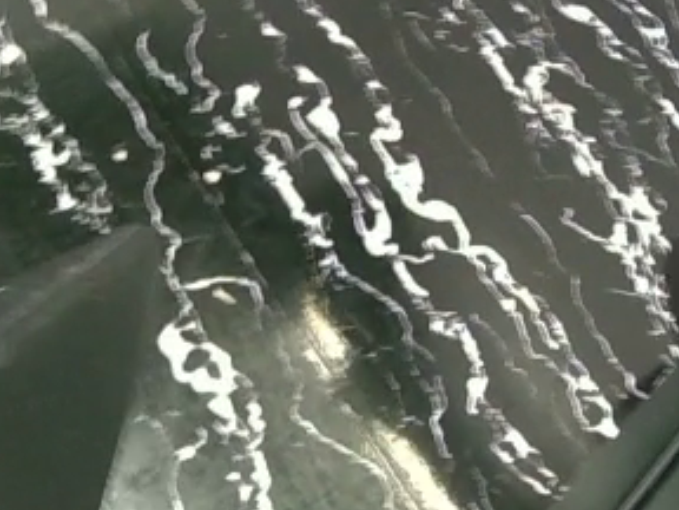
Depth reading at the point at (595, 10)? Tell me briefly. Maybe 670 mm.
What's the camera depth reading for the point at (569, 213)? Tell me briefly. Close to 598 mm.
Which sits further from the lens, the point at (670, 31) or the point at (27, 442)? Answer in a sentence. That would be the point at (670, 31).
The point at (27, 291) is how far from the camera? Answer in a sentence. The depth is 117 mm.
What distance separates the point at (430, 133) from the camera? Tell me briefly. 567 mm from the camera.
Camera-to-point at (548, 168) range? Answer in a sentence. That's 601 mm.
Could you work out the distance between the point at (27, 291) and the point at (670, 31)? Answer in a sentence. It comes to 684 mm.
